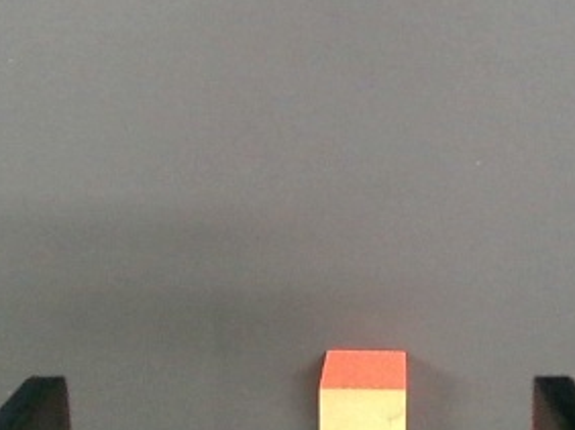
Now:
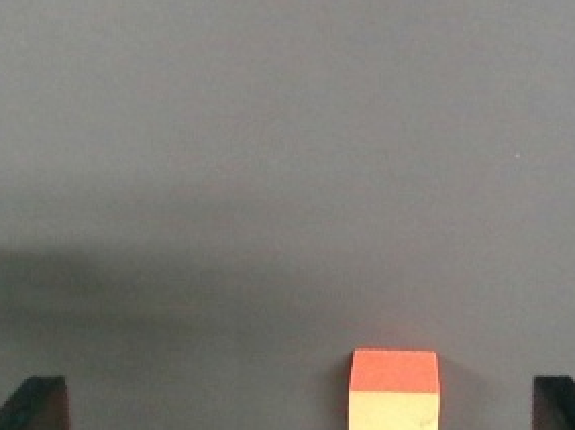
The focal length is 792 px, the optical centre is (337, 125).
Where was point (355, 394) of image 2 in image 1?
[326, 392]
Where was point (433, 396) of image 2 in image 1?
[400, 392]
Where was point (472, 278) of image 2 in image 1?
[438, 280]
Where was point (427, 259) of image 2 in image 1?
[395, 263]
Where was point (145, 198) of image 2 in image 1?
[128, 207]
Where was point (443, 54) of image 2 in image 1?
[407, 67]
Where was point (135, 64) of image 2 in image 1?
[117, 79]
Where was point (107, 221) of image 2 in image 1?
[91, 228]
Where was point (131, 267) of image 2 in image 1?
[114, 273]
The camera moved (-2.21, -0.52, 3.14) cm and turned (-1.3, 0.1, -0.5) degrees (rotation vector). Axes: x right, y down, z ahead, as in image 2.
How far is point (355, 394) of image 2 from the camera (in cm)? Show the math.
In image 1: (326, 392)
Lens distortion: small
Corrected for the turn = (326, 392) rotated by (1.3, -0.1, 0.5) degrees = (322, 372)
Shift in x = 322 - 355 = -33 px
Pixels from centre = 322 - 337 = -15 px
Depth = (focal length × move right - pixels from centre × move ahead) / shift = (792 × (-2.21) - (-15) × 3.14) / (-33) = (-1750.32 - (-47.1)) / (-33) = -1703.22 / (-33) = 51.6 cm
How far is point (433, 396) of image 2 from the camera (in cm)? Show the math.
In image 1: (400, 392)
Lens distortion: small
Corrected for the turn = (400, 392) rotated by (1.3, -0.1, 0.5) degrees = (396, 373)
Shift in x = 396 - 433 = -37 px
Pixels from centre = 396 - 337 = 59 px
Depth = (focal length × move right - pixels from centre × move ahead) / shift = (792 × (-2.21) - 59 × 3.14) / (-37) = (-1750.32 - 185.26) / (-37) = -1935.58 / (-37) = 52.3 cm
